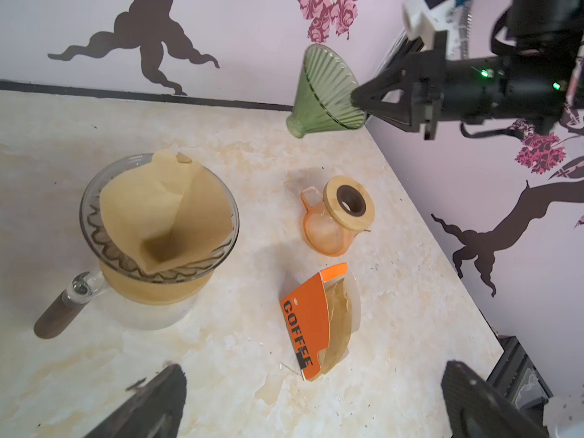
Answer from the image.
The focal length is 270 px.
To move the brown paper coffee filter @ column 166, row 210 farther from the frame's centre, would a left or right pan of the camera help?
right
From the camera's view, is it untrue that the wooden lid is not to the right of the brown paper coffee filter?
yes
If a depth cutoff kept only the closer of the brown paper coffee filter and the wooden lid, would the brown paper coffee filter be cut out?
no
